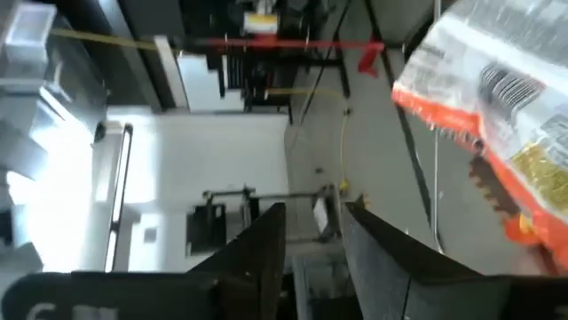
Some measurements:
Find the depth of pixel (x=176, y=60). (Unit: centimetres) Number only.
357.6
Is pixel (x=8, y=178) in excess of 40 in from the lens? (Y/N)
Y
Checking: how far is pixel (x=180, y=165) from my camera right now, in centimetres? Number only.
399.1
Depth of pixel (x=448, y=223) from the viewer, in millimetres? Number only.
1480
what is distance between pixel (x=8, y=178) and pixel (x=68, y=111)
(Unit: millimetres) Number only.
900
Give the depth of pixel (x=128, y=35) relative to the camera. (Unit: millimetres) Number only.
3204
